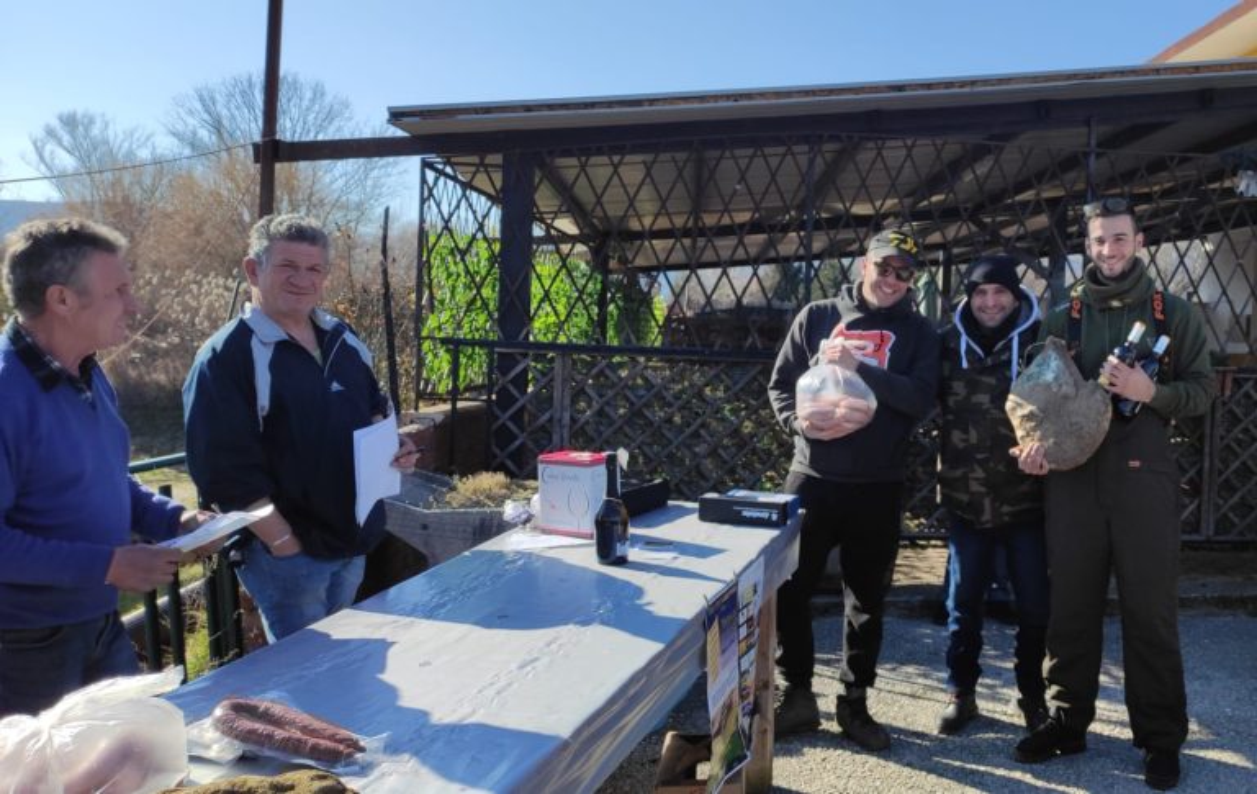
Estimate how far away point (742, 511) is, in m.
2.621
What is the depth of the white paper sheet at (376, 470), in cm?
224.0
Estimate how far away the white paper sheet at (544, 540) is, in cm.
234.4
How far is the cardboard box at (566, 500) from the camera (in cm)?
237.7
